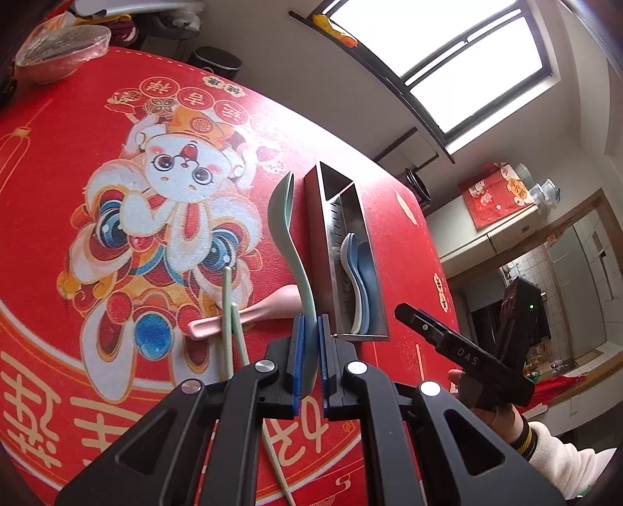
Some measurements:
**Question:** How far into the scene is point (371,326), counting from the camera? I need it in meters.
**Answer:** 0.304 meters.

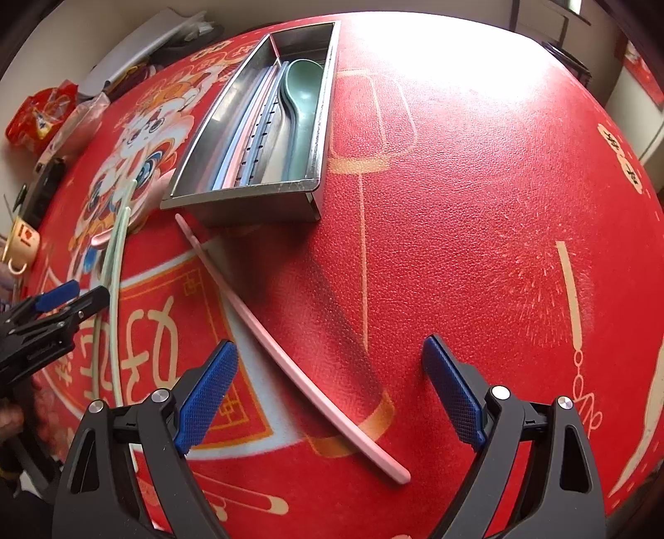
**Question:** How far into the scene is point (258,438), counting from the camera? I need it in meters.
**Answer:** 0.114 meters.

